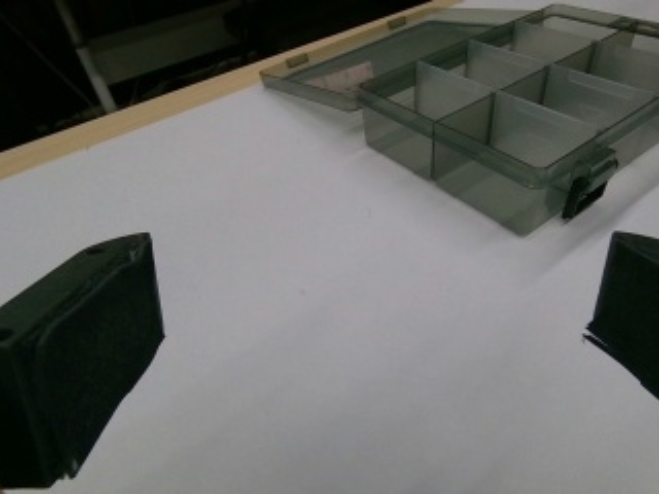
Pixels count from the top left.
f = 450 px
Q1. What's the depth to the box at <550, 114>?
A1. It's about 22.4 centimeters away.

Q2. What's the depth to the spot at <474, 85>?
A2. It's about 25.7 centimeters away.

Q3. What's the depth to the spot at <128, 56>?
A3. It's about 148.0 centimeters away.

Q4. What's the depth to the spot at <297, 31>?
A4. It's about 119.1 centimeters away.

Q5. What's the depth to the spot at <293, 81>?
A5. It's about 35.5 centimeters away.

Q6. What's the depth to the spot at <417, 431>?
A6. It's about 15.6 centimeters away.

